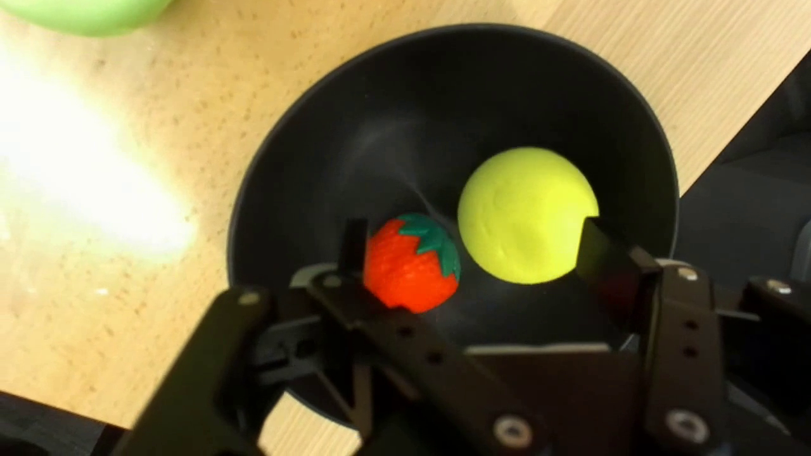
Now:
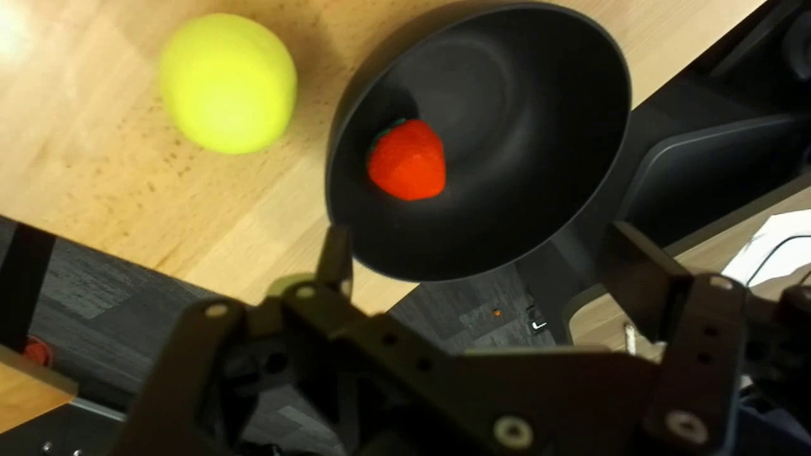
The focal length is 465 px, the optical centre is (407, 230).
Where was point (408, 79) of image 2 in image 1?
[379, 161]
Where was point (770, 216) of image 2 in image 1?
out of view
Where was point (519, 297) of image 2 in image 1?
hidden
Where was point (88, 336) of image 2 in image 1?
out of view
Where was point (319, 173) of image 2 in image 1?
hidden
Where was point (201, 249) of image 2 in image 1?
hidden
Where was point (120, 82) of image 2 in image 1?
[52, 216]
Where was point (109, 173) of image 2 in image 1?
[60, 320]
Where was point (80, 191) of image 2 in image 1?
[34, 343]
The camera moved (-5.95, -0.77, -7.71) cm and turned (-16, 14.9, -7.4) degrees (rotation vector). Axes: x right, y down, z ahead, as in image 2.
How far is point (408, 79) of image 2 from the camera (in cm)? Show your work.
In image 1: (379, 161)
Lens distortion: small
With the camera's turn undone = (379, 161) rotated by (16, -14.9, 7.4) degrees = (264, -2)
Disparity in x = 264 - 408 = -144 px
Pixels from centre = 264 - 407 = -143 px
Depth = (focal length * move right - pixels from centre * move ahead) / disparity = (465 * (-5.95) - (-143) * (-7.71)) / (-144) = (-2766.75 - 1102.53) / (-144) = -3869.28 / (-144) = 26.9 cm
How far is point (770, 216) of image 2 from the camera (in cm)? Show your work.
In image 1: out of view, so can't triangulate
Depth ~ 89.6 cm
